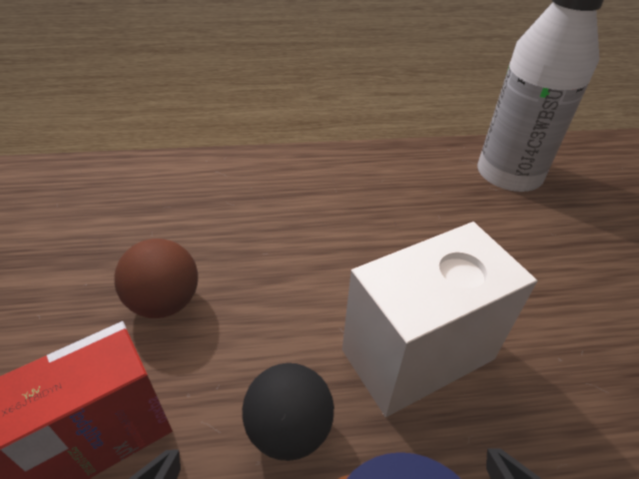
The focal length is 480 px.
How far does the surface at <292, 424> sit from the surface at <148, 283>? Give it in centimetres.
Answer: 10.8
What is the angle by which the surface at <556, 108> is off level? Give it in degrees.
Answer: 90
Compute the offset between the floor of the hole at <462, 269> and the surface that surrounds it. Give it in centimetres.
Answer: 0.5
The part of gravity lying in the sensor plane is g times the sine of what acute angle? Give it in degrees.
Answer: 45
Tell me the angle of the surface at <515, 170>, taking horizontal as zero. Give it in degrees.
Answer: 90
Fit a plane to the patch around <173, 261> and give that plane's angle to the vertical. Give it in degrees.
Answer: 53
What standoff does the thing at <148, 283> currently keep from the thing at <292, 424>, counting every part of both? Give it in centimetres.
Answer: 6.6
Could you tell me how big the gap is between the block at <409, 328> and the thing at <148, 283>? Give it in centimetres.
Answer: 8.8
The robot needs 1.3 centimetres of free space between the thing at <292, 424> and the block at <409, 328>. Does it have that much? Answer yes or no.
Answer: yes
